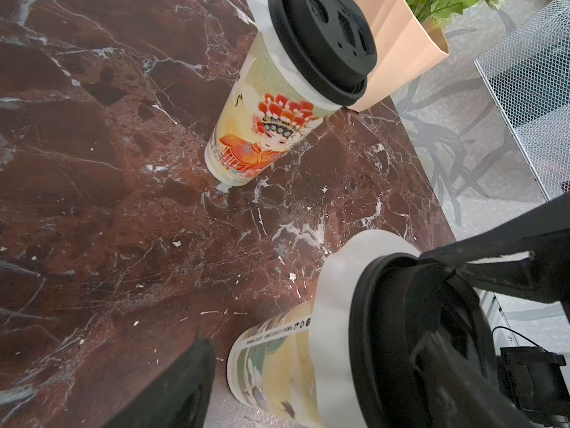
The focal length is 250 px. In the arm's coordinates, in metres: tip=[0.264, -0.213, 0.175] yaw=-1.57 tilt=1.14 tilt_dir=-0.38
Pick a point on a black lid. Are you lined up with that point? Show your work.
Black lid: at (398, 334)
Going straight down, the gripper lands at: (189, 359)
Offset right in the picture ~ 0.023 m
Offset up in the picture ~ 0.005 m
Picture right, in the arm's axes = (cos(yaw), sin(yaw)) = (cos(-1.57), sin(-1.57)) = (0.001, -1.000)
Picture up, in the arm's axes = (-sin(yaw), cos(yaw)) = (1.000, 0.001)
Move = offset right * picture right + offset up * picture up = 0.023 * (0.001, -1.000) + 0.005 * (1.000, 0.001) = (0.005, -0.023) m
Goal = tip + move = (0.264, -0.213) + (0.005, -0.023) = (0.269, -0.236) m
Distance to move = sqrt(0.005**2 + (-0.023)**2) = 0.024 m
Lined up (within 0.02 m)? 0.024 >= 0.02, so no
